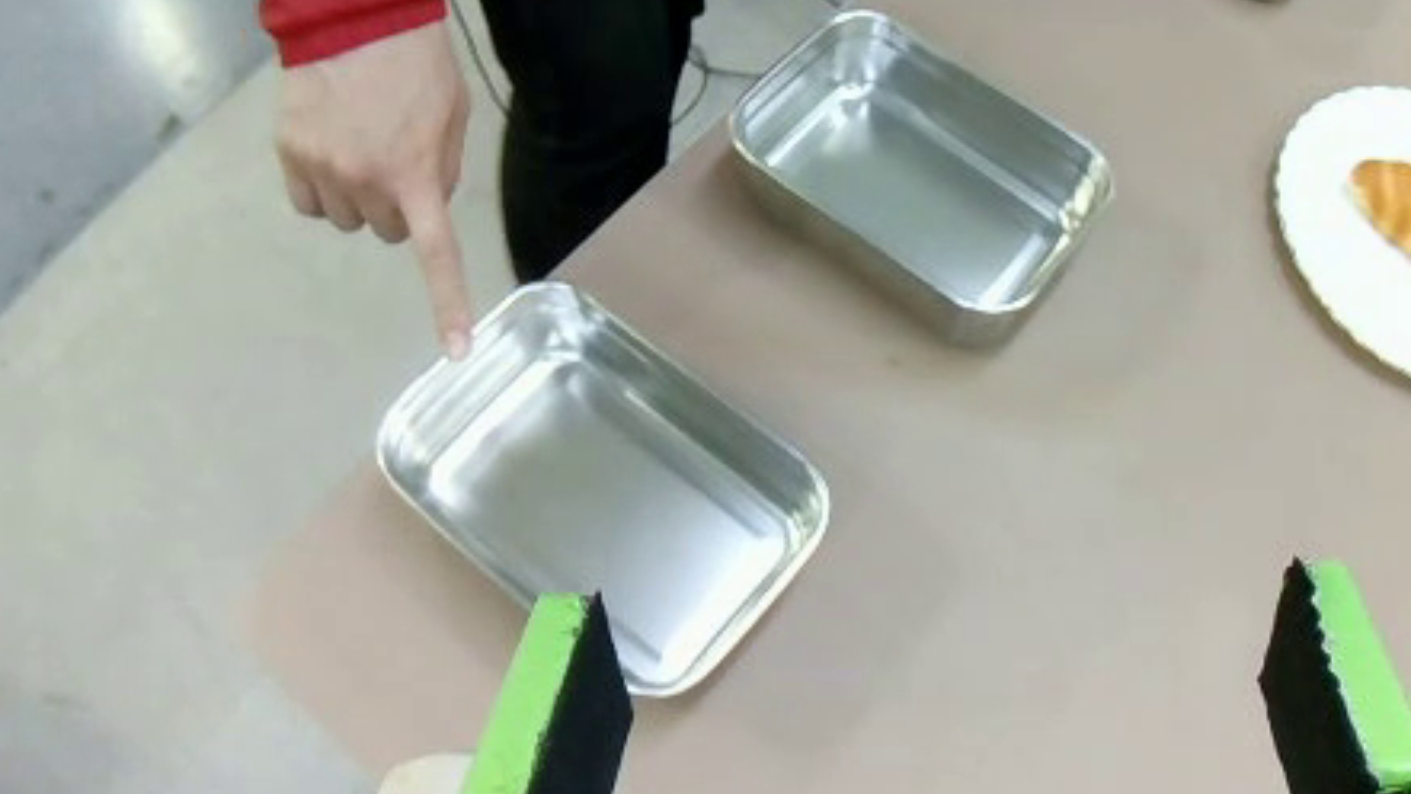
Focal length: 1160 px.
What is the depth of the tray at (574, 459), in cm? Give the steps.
Physical size ≈ 12.8 cm
Edge pixels: (513, 591), (687, 373)
Apparent size = √((687 - 513)² + (591 - 373)²) = 279 px
Depth = focal length · physical size / apparent size = 1160 · 12.8 / 279 = 53.2 cm
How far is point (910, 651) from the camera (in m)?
0.521
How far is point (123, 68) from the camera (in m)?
1.731
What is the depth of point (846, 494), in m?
0.555
